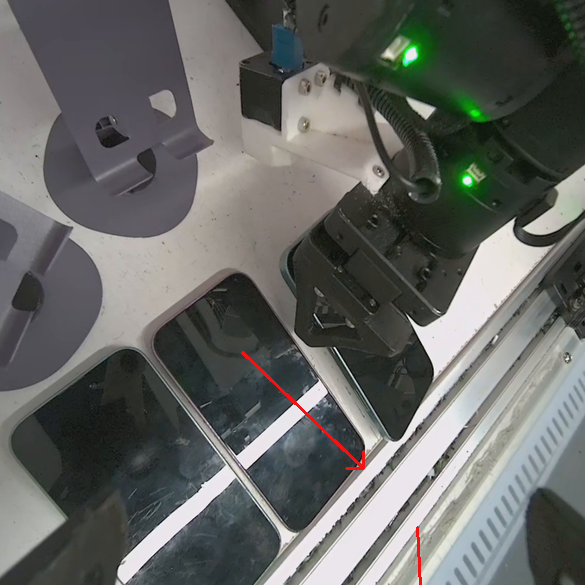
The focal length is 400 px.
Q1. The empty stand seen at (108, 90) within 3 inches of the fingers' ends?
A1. no

